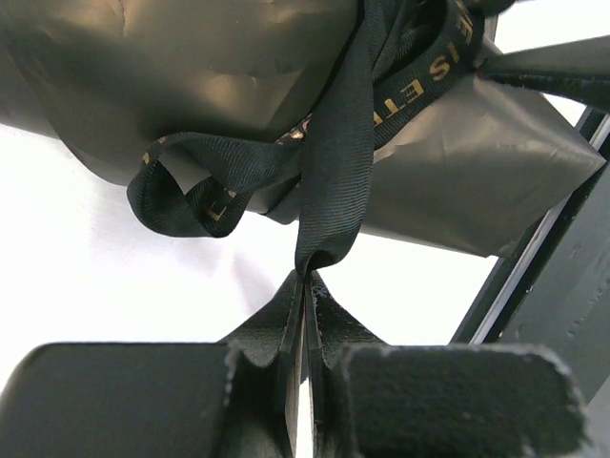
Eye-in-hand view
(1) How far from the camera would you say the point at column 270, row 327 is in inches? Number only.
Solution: 3.4
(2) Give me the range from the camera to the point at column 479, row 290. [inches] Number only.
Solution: 10.0
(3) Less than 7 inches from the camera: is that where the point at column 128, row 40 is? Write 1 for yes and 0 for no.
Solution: 1
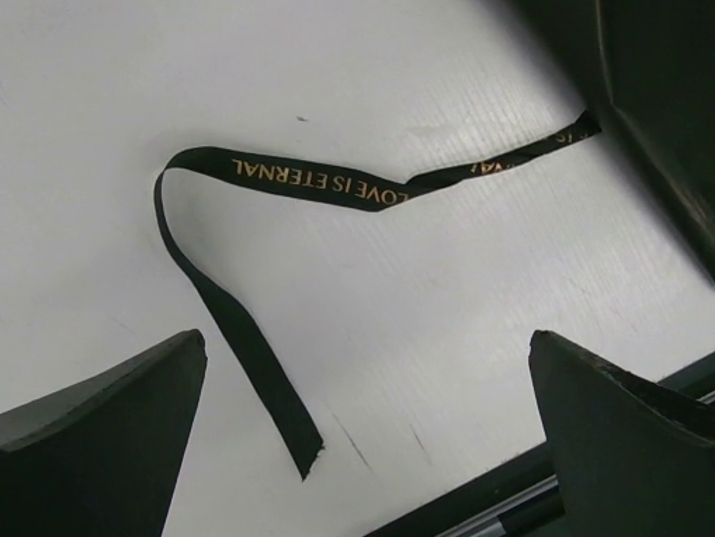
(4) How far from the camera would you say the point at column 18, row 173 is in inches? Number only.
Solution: 14.2
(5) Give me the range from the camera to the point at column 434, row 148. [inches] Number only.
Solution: 13.6
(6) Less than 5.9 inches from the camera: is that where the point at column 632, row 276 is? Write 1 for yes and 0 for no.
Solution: 0
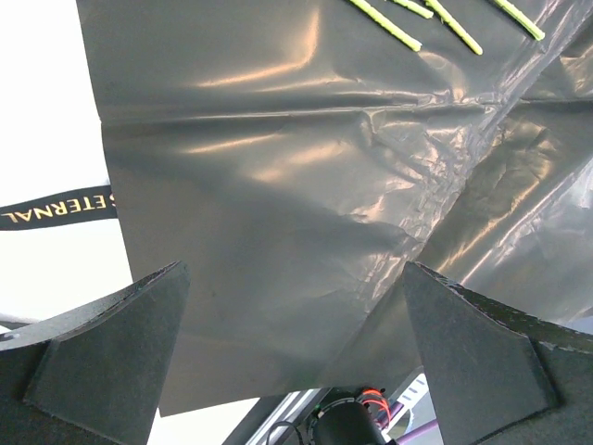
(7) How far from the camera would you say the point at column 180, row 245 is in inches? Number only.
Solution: 10.9
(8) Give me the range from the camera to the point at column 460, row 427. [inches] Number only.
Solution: 3.8
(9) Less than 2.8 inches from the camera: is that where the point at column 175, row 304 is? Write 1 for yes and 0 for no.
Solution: 0
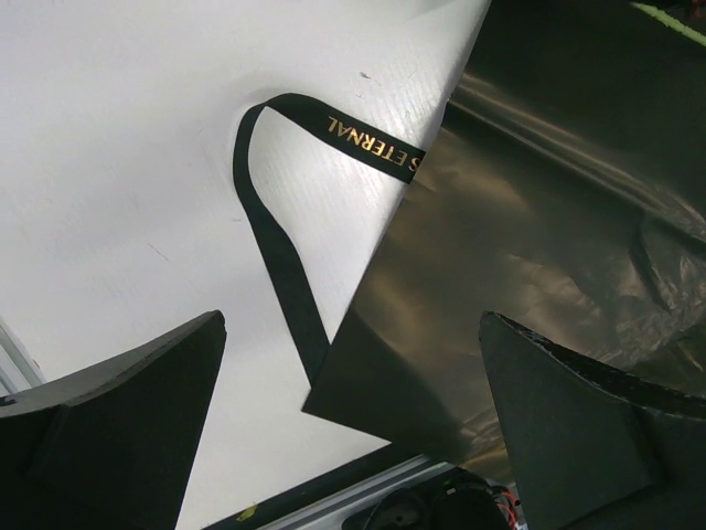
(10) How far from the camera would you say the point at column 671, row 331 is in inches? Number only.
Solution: 14.6
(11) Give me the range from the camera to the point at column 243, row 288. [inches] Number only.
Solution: 12.3
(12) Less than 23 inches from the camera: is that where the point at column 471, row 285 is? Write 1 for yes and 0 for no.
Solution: 1
